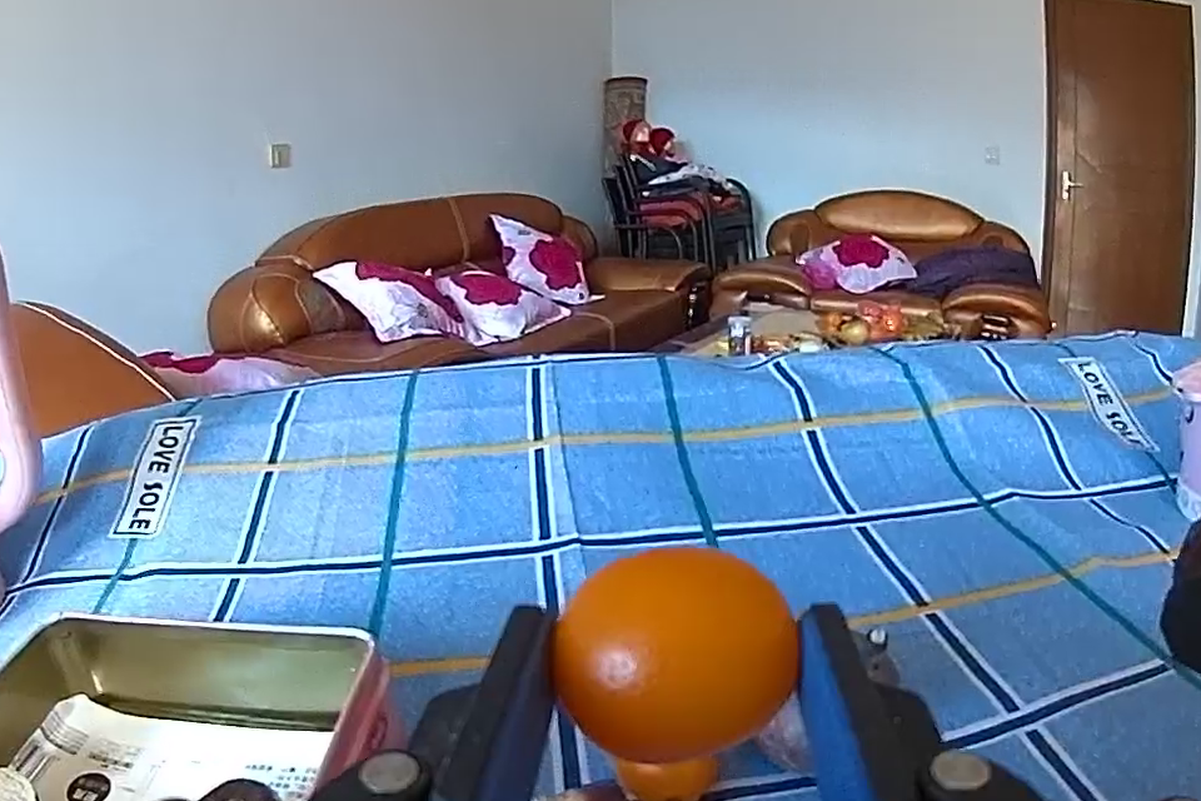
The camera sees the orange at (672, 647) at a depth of 0.106m.
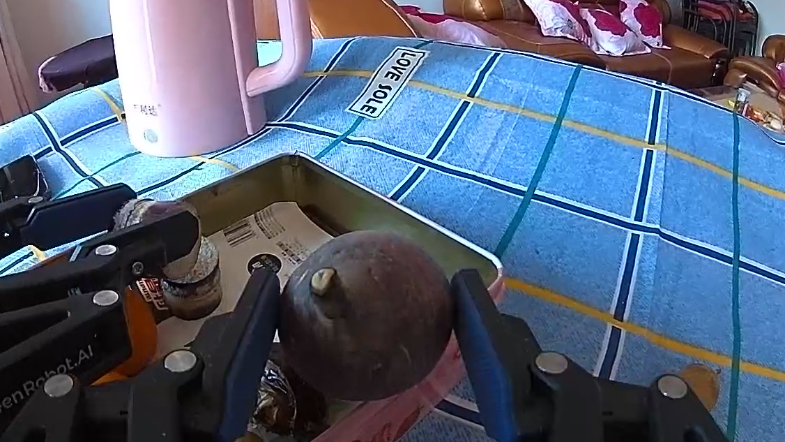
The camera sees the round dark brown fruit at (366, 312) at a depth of 0.095m.
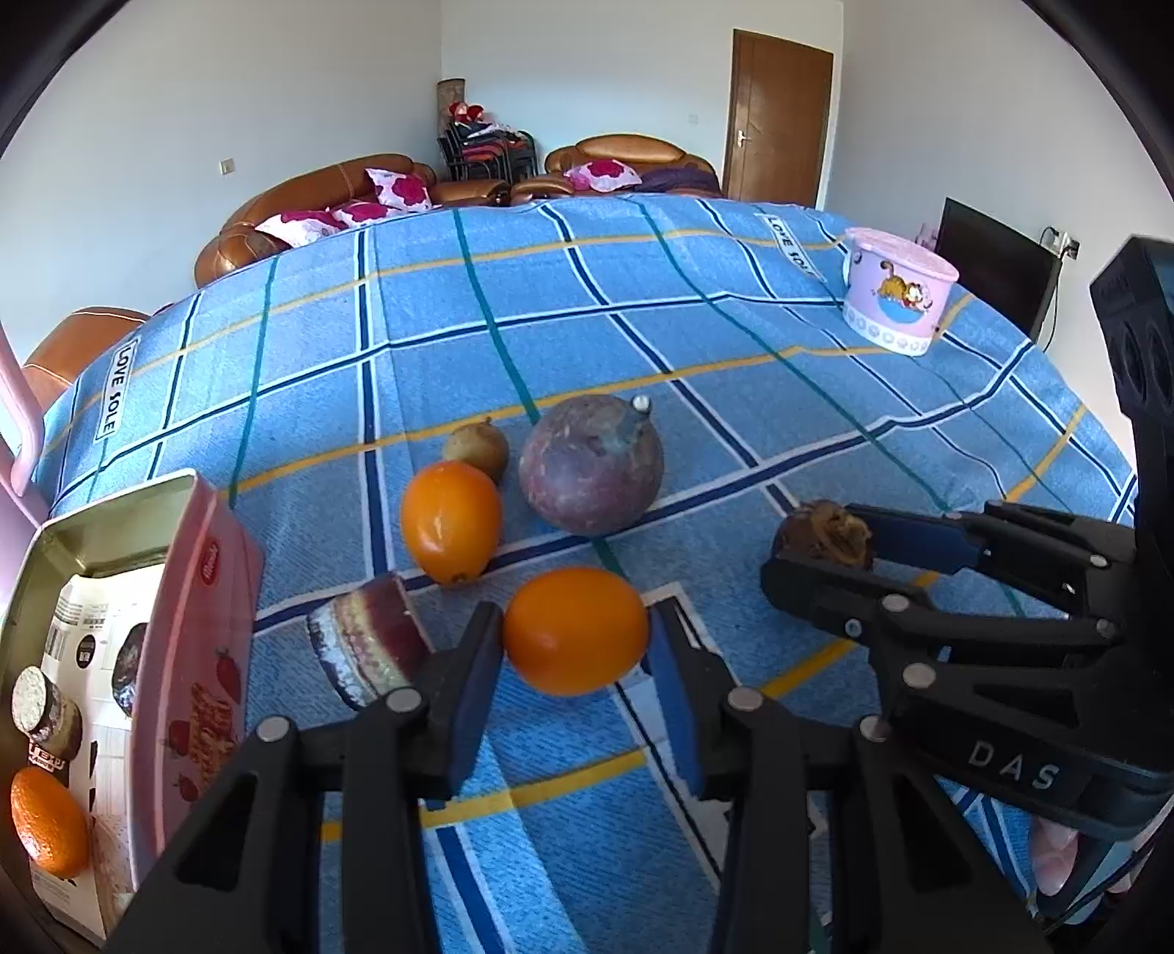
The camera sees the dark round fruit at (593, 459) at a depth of 0.133m.
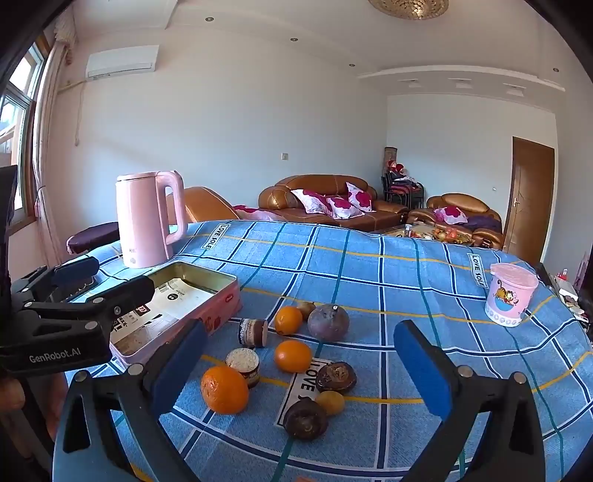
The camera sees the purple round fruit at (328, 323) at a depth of 0.249m.
